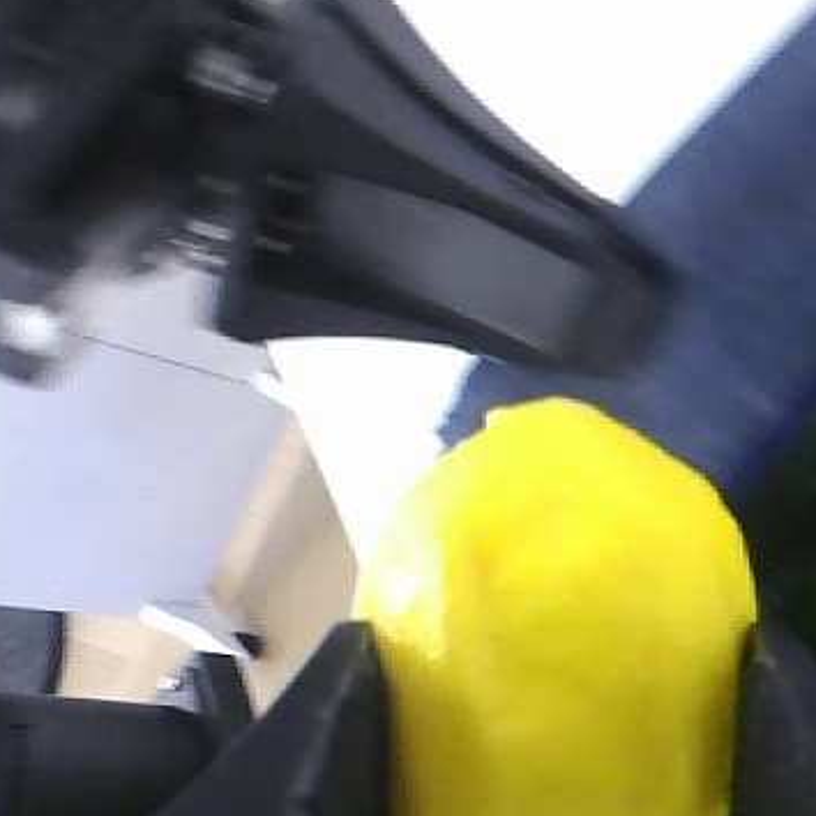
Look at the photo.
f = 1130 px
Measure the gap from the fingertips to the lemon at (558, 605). 2.0 centimeters.
